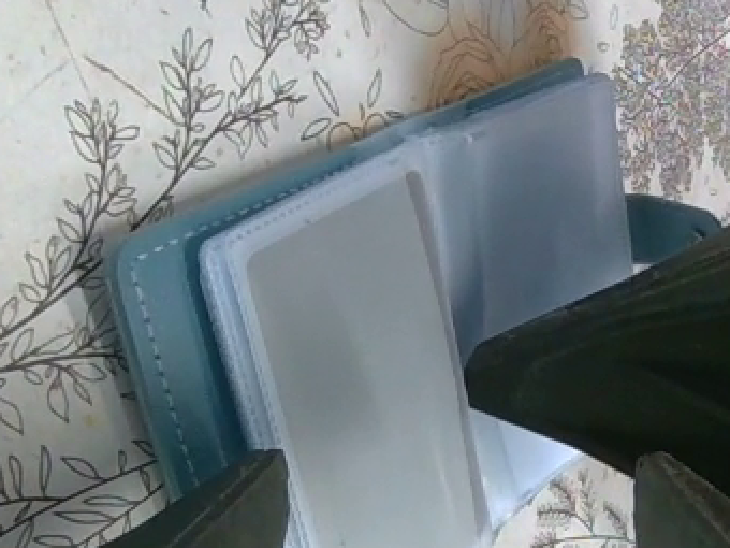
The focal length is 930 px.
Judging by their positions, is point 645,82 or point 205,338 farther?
point 645,82

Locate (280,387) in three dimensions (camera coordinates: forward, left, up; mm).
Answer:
(155, 14, -19)

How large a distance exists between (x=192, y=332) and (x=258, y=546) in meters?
0.034

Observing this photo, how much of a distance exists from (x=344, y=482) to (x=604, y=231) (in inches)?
4.24

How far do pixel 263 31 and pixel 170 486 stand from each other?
0.078 m

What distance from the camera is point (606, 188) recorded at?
0.236 meters

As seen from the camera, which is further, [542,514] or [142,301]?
[542,514]

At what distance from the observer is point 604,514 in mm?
285

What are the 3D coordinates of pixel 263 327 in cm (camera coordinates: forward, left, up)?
(15.1, 1.6, -0.9)

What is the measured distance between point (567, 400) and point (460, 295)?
0.106 feet

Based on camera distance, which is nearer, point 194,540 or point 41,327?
point 194,540

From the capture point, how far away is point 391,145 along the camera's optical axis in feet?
0.598

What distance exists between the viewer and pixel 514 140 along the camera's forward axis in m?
0.207

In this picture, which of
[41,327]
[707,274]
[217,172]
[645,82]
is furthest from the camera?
[645,82]

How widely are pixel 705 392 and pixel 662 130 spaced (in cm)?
14.8

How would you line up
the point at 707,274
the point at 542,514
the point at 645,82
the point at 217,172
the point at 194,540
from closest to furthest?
the point at 194,540, the point at 217,172, the point at 707,274, the point at 542,514, the point at 645,82

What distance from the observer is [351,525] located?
0.559ft

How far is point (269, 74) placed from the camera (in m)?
0.167

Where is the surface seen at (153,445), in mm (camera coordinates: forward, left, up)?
(145, 32, -27)

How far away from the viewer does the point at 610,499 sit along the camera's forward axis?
0.288m

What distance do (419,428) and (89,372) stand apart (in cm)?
7.2

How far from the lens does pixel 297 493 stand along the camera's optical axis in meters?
0.159

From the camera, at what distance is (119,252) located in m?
0.138
